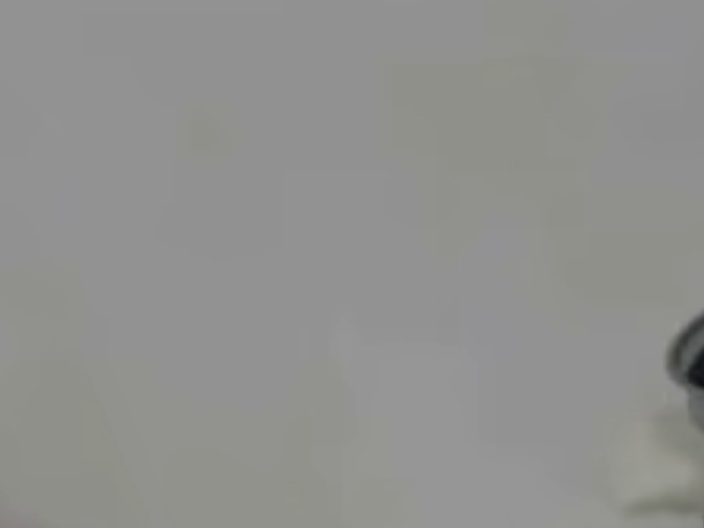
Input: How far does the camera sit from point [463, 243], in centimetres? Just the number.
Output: 74.9
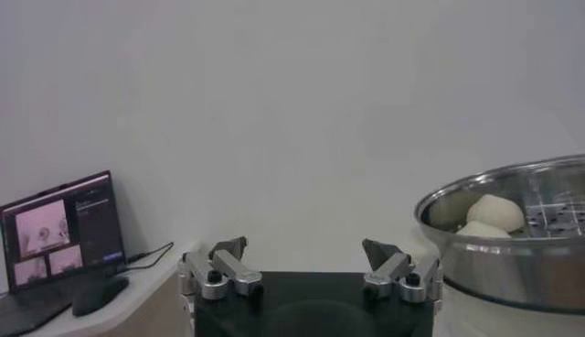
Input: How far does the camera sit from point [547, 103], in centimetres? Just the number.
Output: 64.9
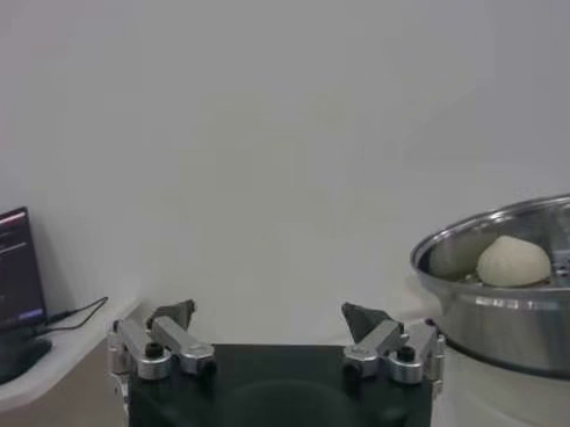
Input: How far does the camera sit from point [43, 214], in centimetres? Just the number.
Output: 79.1
